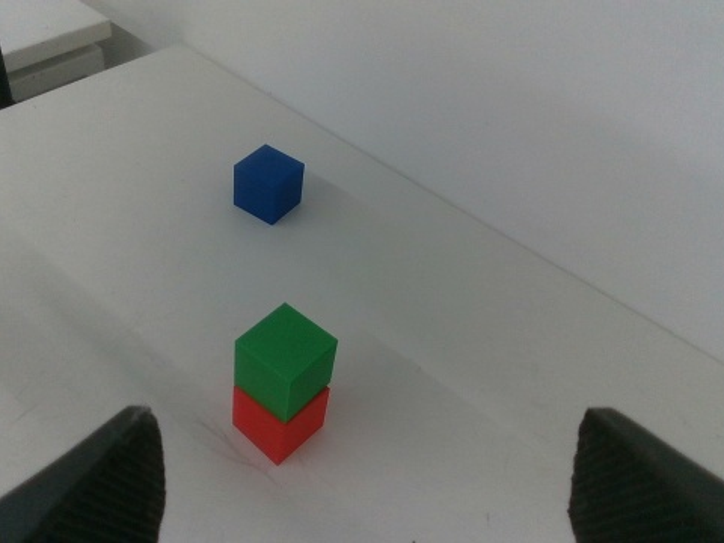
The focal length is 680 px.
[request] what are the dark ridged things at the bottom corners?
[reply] the gripper's fingers
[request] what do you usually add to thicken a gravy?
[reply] flour or cornstarch
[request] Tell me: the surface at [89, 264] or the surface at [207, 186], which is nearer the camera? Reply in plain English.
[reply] Of the surface at [89, 264] and the surface at [207, 186], the shallower in depth is the surface at [89, 264].
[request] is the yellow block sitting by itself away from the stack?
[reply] The block sitting by itself is blue, not yellow.
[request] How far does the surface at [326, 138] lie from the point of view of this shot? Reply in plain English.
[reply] The camera sees the surface at [326, 138] at a depth of 32.4 in.
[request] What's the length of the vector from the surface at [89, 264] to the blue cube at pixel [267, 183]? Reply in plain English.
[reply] The surface at [89, 264] and the blue cube at pixel [267, 183] sit about 7.2 in from each other.
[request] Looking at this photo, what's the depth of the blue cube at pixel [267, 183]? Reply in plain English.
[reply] As far as I can tell, the blue cube at pixel [267, 183] is 26.3 in from the camera.
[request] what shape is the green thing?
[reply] a cube
